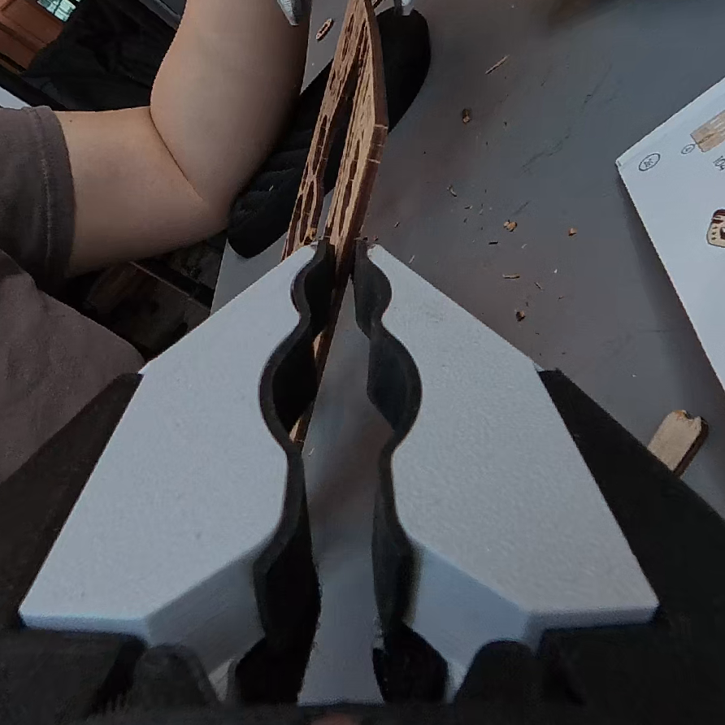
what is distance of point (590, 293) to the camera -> Around 186mm.
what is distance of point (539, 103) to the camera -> Around 250mm.
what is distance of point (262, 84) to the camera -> Around 391mm.
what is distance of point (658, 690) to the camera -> Around 62mm.
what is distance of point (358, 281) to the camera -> Around 122mm.
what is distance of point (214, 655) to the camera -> Around 73mm.
